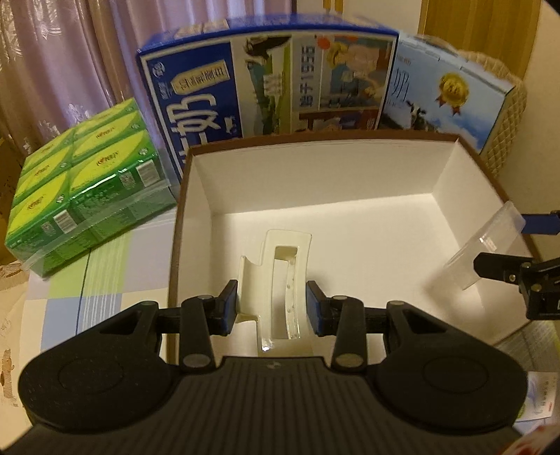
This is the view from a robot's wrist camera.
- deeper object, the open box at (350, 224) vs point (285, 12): point (285, 12)
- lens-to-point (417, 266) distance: 28.9 cm
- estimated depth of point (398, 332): 7.1 cm
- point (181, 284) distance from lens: 18.2 cm
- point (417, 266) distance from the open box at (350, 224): 10.5 cm
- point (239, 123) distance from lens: 28.2 cm
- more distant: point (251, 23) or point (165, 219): point (165, 219)
